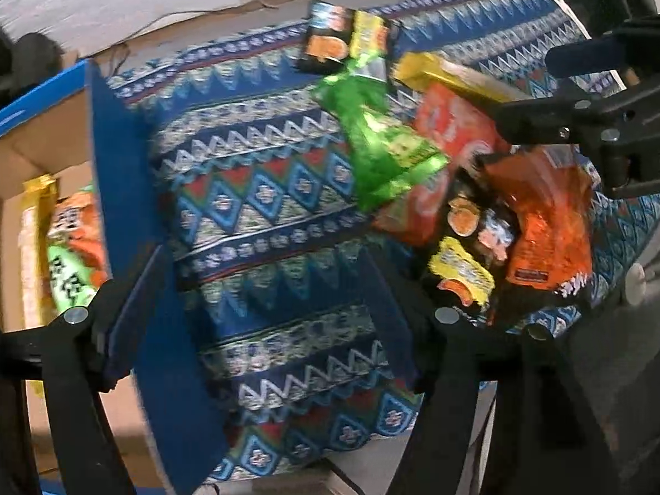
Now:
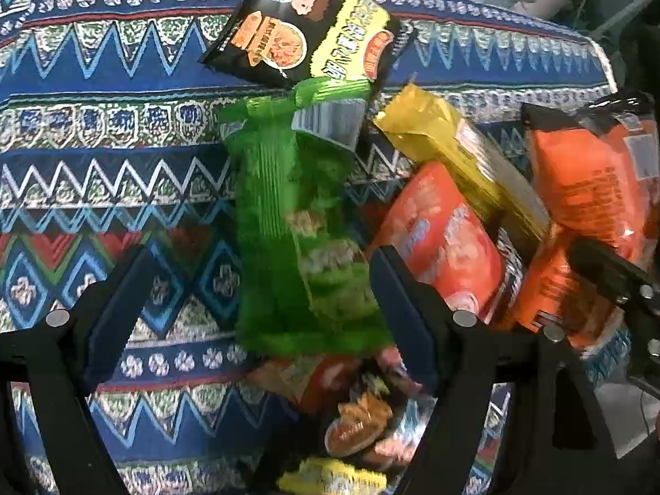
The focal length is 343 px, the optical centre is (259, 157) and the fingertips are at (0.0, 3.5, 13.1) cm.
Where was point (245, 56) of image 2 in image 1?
[317, 59]
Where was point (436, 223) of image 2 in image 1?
[444, 108]
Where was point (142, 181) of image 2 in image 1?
[281, 132]
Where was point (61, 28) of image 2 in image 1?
[205, 68]
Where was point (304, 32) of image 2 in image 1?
[342, 38]
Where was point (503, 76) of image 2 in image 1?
[470, 32]
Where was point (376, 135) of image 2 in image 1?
[399, 85]
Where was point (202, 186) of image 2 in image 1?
[314, 129]
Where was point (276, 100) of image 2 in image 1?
[340, 75]
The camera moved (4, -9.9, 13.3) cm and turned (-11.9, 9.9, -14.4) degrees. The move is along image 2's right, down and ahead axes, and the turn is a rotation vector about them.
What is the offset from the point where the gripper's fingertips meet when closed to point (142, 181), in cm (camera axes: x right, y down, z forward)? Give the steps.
In image 1: (281, 132)
Lens distortion: small
Without the rotation = (281, 132) rotated by (11.9, -9.9, 14.4) degrees = (237, 58)
Shift in y = 58 - 181 = -123 px
Pixels from centre = 58 - 157 = -99 px
Depth = (focal length * move down - pixels from centre * move ahead) / shift = (343 * (-9.9) - (-99) * 13.3) / (-123) = (-3395.7 - (-1316.7)) / (-123) = -2079 / (-123) = 16.9 cm
Right of the camera: about -6.0 cm
Down from the camera: about 1.2 cm
From the fingertips = (right, down, depth) - fingertips = (-6.0, 1.2, 16.9) - (0.0, 3.5, 13.1) = (-6.0, -2.3, 3.8) cm
Is that point where the fingertips would close? no
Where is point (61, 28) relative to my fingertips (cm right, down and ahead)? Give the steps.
In image 1: (205, 68)
Lens distortion: too large to triangulate
Estimated depth: about 16.8 cm
Right of the camera: about -11.7 cm
Down from the camera: about -7.6 cm
From the fingertips = (right, down, depth) - fingertips = (-11.7, -7.6, 16.8) - (0.0, 3.5, 13.1) = (-11.7, -11.1, 3.7) cm
Is that point where the fingertips would close? no
